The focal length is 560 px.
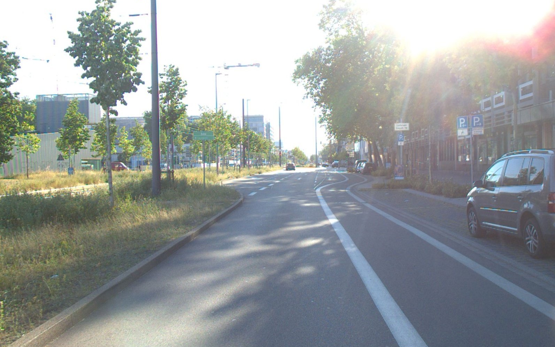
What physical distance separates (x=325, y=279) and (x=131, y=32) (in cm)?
1096

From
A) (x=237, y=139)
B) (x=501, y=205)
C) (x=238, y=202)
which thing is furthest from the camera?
(x=237, y=139)

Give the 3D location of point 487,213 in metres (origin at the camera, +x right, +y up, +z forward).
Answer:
(4.06, -0.75, 10.73)

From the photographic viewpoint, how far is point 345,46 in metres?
47.9

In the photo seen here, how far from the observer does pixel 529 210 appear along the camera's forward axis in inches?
362

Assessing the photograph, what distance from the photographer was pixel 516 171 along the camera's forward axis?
32.2ft

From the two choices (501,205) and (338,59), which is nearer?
(501,205)

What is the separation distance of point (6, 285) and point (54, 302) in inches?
43.1

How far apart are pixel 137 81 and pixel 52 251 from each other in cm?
707

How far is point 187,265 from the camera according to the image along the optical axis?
853 centimetres

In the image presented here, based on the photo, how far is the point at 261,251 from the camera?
10.0m

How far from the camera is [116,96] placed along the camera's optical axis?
50.2 ft

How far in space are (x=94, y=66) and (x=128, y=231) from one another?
551 centimetres

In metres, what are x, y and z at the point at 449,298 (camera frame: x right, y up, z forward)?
(2.00, -1.38, 6.50)

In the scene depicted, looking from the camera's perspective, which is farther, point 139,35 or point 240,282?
point 139,35

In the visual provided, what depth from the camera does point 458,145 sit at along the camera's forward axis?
5264 cm

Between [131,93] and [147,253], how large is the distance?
719cm

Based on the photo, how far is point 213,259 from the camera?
9124 millimetres

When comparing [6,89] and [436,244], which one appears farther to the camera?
[6,89]

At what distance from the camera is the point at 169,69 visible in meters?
26.8

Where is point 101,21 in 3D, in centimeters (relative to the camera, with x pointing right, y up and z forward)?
(-463, 382, 1496)

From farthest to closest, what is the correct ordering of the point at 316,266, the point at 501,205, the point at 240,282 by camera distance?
the point at 501,205
the point at 316,266
the point at 240,282

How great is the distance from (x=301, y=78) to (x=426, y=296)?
46.4 m
